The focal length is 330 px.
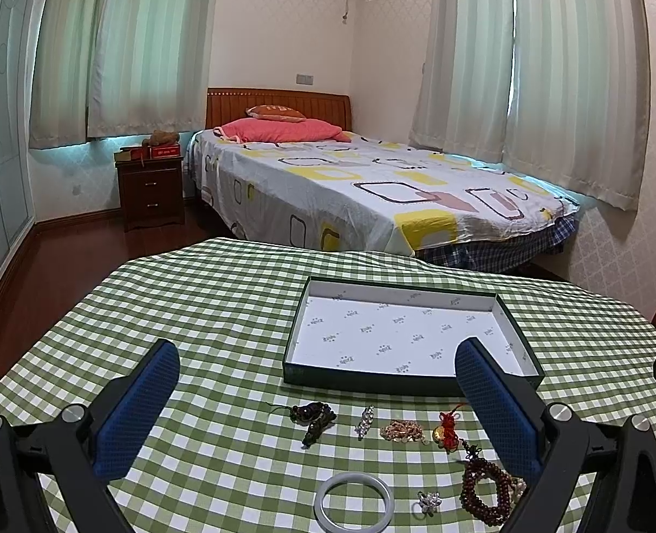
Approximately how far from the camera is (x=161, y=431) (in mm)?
282

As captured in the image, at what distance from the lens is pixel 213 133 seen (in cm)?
215.9

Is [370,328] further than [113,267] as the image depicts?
No

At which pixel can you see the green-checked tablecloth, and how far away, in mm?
(210,311), 488 mm

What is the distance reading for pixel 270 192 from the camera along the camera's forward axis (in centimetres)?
121.6

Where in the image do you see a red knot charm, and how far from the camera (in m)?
[447,433], 0.308 m

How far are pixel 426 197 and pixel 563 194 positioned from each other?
119.6 centimetres

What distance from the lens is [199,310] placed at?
489 millimetres

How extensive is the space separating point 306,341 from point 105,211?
2419 mm

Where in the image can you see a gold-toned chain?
(401,431)

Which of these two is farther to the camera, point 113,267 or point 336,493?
point 113,267

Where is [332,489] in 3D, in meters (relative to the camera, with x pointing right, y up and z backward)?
(0.006, -0.204, -0.255)

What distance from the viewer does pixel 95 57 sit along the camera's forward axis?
150.5 centimetres

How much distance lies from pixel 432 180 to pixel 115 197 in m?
2.21

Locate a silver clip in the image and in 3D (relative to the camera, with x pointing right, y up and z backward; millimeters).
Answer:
(363, 421), at (38, -164, -325)

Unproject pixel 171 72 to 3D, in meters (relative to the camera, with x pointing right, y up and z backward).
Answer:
(-1.125, 1.388, -1.921)

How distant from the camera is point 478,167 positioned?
6.335 ft

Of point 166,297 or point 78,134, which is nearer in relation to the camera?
point 166,297

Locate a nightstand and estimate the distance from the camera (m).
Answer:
(151, 187), 1.945 m

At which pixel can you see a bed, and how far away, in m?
[362, 192], 0.939 m

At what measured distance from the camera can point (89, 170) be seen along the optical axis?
1921 mm

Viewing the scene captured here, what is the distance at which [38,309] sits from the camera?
1.12m

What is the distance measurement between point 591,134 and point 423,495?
6.141 feet
